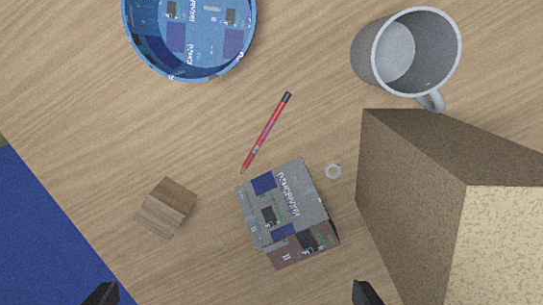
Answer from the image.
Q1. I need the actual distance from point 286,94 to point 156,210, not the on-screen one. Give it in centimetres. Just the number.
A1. 21.2

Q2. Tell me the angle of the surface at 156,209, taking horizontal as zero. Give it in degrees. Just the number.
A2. 0

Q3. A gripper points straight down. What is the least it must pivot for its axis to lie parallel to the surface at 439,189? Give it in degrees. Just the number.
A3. 0

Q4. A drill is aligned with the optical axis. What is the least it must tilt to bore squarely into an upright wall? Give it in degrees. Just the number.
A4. 72

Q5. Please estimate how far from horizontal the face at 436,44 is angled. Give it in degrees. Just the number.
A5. 90

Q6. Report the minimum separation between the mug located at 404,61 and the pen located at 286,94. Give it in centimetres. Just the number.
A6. 7.7

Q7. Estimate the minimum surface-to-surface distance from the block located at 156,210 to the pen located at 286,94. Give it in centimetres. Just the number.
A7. 6.5

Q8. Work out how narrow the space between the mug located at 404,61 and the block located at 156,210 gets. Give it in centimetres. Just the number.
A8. 26.0

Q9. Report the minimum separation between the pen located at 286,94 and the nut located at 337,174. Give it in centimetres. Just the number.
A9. 8.5

